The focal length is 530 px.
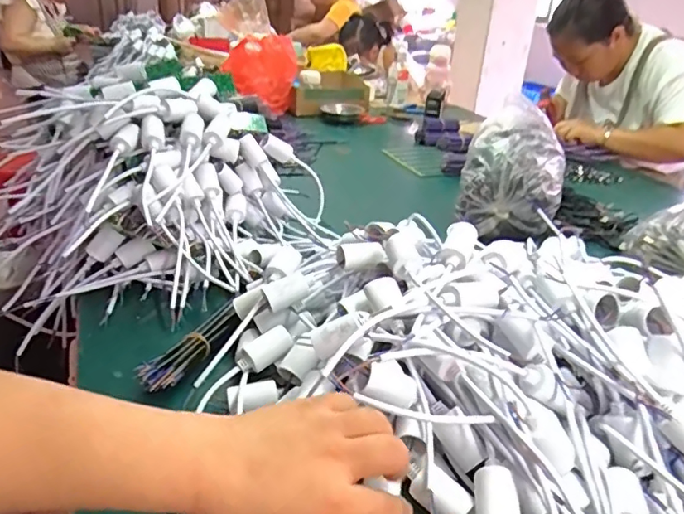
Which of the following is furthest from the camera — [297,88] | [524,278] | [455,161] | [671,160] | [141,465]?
[297,88]

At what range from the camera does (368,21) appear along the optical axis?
6.845 feet

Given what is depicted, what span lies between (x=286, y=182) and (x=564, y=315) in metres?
0.728

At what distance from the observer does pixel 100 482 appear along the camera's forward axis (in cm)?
28.6

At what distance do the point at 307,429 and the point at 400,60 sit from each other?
1681 mm

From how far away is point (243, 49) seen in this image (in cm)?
160.0

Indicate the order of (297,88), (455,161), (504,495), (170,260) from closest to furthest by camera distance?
1. (504,495)
2. (170,260)
3. (455,161)
4. (297,88)

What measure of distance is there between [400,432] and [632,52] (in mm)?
1402

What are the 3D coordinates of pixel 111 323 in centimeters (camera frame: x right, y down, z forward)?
(-26.1, 7.5, 59.7)

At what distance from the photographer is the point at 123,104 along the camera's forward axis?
677 mm

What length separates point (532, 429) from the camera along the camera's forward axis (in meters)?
0.367

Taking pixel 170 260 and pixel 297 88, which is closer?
pixel 170 260

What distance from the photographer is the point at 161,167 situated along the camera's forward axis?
664 mm

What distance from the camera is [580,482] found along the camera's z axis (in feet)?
1.228

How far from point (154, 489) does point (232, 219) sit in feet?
1.577

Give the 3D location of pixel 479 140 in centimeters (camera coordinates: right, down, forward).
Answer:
(23.2, -19.7, 89.6)

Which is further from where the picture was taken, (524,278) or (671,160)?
(671,160)

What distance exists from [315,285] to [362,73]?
5.090 feet

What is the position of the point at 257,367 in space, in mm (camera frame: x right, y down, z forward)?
(-78, 103, 493)

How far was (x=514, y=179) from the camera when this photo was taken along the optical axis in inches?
31.69

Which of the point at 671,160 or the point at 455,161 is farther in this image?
the point at 671,160

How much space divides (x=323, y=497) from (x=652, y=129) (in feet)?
4.398

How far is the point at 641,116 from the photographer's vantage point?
1.381 meters
